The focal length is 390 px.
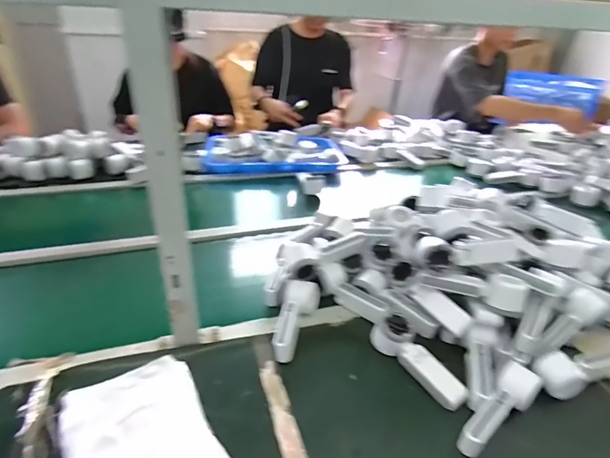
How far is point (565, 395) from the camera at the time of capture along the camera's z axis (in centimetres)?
58.5

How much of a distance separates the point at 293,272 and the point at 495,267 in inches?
14.02

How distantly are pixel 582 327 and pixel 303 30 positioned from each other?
5.093ft

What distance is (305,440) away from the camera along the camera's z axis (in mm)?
523

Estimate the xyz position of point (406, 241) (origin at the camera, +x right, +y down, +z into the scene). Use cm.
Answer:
(19.3, 2.4, 74.1)

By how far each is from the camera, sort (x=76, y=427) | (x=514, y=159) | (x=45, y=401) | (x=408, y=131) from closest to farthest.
(x=76, y=427) < (x=45, y=401) < (x=514, y=159) < (x=408, y=131)

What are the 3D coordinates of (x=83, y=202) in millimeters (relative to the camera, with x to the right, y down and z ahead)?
(-738, -88, 1296)

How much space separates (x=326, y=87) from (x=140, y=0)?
1638mm

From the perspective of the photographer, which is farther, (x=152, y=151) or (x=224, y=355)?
(x=224, y=355)

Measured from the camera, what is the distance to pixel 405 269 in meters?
0.700

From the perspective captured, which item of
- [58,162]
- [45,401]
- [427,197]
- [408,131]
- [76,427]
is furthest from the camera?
[408,131]

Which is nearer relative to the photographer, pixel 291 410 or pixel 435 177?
pixel 291 410

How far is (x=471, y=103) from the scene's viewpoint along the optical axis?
1703 millimetres

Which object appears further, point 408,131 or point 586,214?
point 408,131

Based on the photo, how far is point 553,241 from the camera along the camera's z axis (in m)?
0.788

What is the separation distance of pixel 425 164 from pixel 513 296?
0.869 metres

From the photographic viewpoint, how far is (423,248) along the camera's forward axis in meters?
0.675

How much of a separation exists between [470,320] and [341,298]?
231mm

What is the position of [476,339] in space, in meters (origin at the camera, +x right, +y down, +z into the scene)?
(0.279, 0.181, 0.634)

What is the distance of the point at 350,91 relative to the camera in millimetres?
1884

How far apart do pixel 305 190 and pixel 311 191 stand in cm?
2.4

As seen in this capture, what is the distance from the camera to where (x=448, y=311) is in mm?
658

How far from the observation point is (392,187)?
1.435 metres
